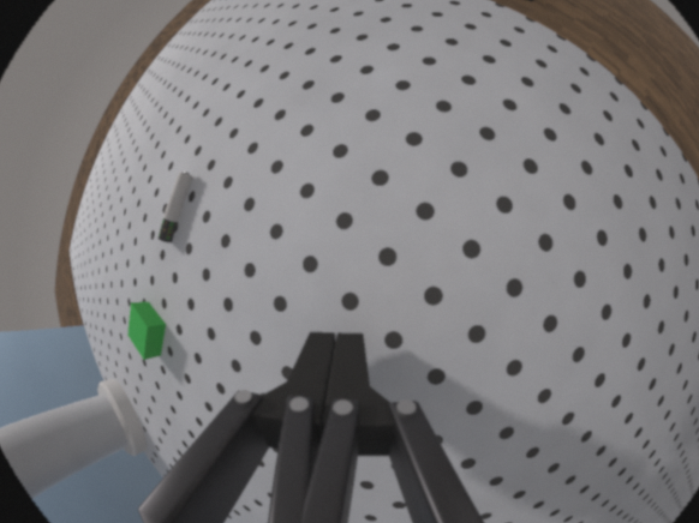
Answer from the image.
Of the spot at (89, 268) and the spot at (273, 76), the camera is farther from the spot at (89, 268).
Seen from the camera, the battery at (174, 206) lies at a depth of 12.6 cm.
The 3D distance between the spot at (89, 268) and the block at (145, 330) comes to 22.1 cm.
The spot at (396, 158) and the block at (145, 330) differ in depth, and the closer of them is the spot at (396, 158).
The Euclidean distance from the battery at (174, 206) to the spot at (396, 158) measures 13.0 cm.
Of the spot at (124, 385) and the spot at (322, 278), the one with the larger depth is the spot at (124, 385).
